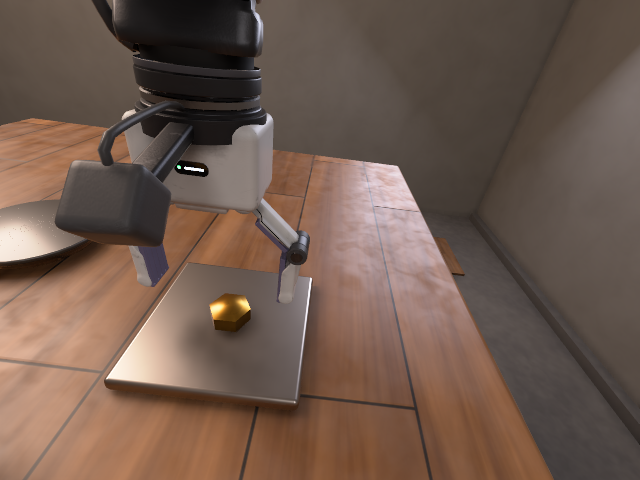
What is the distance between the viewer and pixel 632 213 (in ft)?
3.820

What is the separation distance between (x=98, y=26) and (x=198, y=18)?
2408 mm

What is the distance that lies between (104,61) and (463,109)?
233.1 cm

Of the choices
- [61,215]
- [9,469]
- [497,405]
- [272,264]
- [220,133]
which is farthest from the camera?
[272,264]

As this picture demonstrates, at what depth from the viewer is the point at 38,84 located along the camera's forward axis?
77.81 inches

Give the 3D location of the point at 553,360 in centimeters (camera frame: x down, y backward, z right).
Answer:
(51.5, -125.8, 99.8)

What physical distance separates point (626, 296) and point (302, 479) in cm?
154.8

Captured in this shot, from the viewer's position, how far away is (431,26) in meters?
1.691

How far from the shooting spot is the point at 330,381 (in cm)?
23.7

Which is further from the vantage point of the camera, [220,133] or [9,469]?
[9,469]

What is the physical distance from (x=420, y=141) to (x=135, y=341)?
213.8 centimetres

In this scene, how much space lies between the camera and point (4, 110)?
6.832ft

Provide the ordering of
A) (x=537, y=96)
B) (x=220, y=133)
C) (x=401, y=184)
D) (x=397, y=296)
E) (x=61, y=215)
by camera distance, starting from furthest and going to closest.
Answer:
(x=537, y=96) > (x=401, y=184) > (x=397, y=296) > (x=220, y=133) > (x=61, y=215)

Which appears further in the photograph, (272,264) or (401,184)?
(401,184)

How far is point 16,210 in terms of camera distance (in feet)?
1.157

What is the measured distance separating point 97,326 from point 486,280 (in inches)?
72.06

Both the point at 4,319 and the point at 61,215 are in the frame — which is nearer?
the point at 61,215

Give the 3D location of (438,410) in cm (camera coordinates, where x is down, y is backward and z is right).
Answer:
(13.2, -22.7, 9.2)

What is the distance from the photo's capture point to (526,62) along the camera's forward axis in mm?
1760

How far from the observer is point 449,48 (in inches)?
68.63

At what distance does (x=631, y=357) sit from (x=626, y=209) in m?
0.575

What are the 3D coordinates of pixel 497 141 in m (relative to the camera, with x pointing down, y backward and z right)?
(-0.675, -2.015, 1.216)

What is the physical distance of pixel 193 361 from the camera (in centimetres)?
22.5
